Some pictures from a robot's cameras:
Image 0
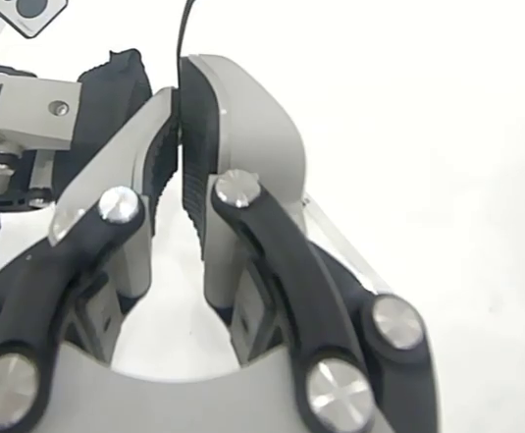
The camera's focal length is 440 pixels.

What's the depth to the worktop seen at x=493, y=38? 33 cm.
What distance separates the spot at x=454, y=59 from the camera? 34 cm.
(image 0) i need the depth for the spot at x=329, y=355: 7 cm.
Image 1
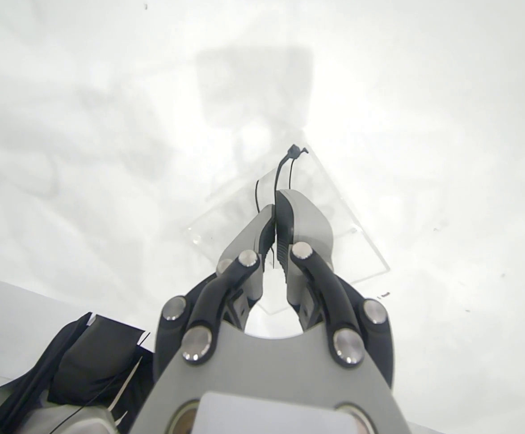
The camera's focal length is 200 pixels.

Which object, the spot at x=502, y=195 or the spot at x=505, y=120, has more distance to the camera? The spot at x=502, y=195.
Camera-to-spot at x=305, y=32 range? 10 cm.
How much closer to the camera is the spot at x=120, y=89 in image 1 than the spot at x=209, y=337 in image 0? 20 cm.
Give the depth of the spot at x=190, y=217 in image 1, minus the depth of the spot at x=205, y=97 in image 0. 7 cm.
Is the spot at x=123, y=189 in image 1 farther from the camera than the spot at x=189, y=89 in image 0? Yes.
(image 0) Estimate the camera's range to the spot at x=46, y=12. 19 cm.
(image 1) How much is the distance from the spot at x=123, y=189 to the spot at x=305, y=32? 17 cm.
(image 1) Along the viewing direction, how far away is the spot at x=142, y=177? 16 cm.
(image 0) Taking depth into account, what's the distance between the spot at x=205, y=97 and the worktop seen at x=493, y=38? 31 cm.
